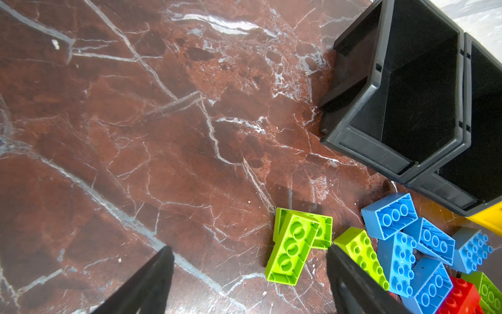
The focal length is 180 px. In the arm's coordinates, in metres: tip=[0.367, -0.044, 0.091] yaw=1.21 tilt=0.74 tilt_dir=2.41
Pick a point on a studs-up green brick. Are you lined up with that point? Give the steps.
Studs-up green brick: pixel (354, 242)
Spot straight below the gripper: (223, 229)
Offset right in the image ≈ 0.140 m
Offset up in the image ≈ -0.018 m
Image right, in the arm's axes = (cos(yaw), sin(yaw)) = (cos(1.21), sin(1.21)) = (0.353, 0.936)
Image up, in the arm's axes = (-sin(yaw), cos(yaw)) = (-0.936, 0.353)
Move = offset right × image right + offset up × image up = 0.140 × (0.353, 0.936) + (-0.018) × (-0.936, 0.353) = (0.066, 0.125) m
Target = tip + move = (0.367, -0.044) + (0.066, 0.125) = (0.433, 0.081) m
Length of the move = √(0.066² + 0.125²) = 0.141 m
Lined up (within 0.02 m)? 0.141 ≥ 0.02, so no
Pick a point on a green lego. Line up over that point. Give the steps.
Green lego: pixel (297, 234)
Spot straight below the gripper: (223, 229)
Offset right in the image ≈ 0.068 m
Offset up in the image ≈ -0.004 m
Image right, in the arm's axes = (cos(yaw), sin(yaw)) = (cos(1.21), sin(1.21)) = (0.353, 0.936)
Image up, in the arm's axes = (-sin(yaw), cos(yaw)) = (-0.936, 0.353)
Move = offset right × image right + offset up × image up = 0.068 × (0.353, 0.936) + (-0.004) × (-0.936, 0.353) = (0.028, 0.062) m
Target = tip + move = (0.367, -0.044) + (0.028, 0.062) = (0.395, 0.018) m
Length of the move = √(0.028² + 0.062²) = 0.068 m
Already lined up (within 0.02 m)? 0.068 ≥ 0.02, so no
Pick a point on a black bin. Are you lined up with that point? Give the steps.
Black bin: pixel (391, 105)
Spot straight below the gripper: (223, 229)
Offset right in the image ≈ 0.236 m
Offset up in the image ≈ 0.149 m
Image right, in the arm's axes = (cos(yaw), sin(yaw)) = (cos(1.21), sin(1.21)) = (0.353, 0.936)
Image up, in the arm's axes = (-sin(yaw), cos(yaw)) = (-0.936, 0.353)
Move = offset right × image right + offset up × image up = 0.236 × (0.353, 0.936) + 0.149 × (-0.936, 0.353) = (-0.056, 0.273) m
Target = tip + move = (0.367, -0.044) + (-0.056, 0.273) = (0.311, 0.229) m
Length of the move = √((-0.056)² + 0.273²) = 0.279 m
Lined up (within 0.02 m)? 0.279 ≥ 0.02, so no
